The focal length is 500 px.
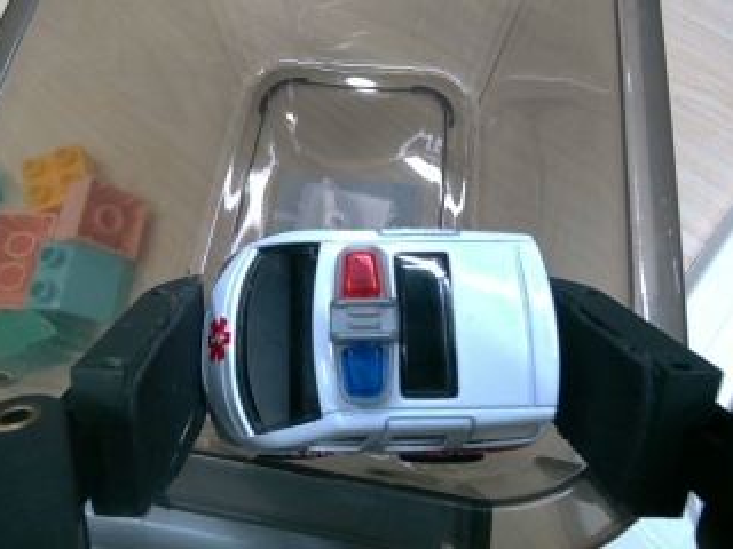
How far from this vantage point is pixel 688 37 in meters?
0.29

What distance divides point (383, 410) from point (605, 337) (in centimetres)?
3.5

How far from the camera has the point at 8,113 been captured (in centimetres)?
12.0

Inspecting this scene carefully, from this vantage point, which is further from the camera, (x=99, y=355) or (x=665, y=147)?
(x=665, y=147)

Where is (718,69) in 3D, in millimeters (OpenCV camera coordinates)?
(185, -108, 278)

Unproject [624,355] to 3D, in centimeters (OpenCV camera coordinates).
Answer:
(3.6, 1.1, 7.3)

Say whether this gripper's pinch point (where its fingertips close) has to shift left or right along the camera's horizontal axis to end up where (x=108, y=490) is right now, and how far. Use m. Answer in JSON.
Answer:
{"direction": "left", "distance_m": 0.033}

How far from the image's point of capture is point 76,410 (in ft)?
0.20

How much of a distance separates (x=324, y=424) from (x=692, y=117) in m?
0.28

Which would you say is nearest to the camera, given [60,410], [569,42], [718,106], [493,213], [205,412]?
[60,410]

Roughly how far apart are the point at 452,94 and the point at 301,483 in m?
0.24

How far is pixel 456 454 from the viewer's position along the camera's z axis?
8.2 centimetres

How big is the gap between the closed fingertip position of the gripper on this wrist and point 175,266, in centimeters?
14.4

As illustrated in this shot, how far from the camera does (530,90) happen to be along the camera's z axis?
21.7 cm

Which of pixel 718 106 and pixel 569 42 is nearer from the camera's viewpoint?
pixel 569 42

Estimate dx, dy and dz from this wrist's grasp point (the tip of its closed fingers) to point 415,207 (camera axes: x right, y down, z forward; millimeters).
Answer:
(25, -40, 135)

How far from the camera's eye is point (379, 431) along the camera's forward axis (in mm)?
75

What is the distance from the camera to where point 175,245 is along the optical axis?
0.23 meters

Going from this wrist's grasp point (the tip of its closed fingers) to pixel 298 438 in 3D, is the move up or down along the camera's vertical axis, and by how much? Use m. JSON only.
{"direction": "down", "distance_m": 0.019}

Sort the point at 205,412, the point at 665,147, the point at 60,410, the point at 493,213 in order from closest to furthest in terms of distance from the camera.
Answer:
the point at 60,410
the point at 205,412
the point at 665,147
the point at 493,213

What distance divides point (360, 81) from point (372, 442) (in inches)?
9.44

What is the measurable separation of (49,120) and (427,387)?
133 millimetres

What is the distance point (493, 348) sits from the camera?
0.254 ft

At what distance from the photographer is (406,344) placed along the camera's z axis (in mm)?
76

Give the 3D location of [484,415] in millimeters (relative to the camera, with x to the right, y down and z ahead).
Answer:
(17, 21, 76)

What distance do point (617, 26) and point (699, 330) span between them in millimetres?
155

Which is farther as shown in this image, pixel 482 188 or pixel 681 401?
pixel 482 188
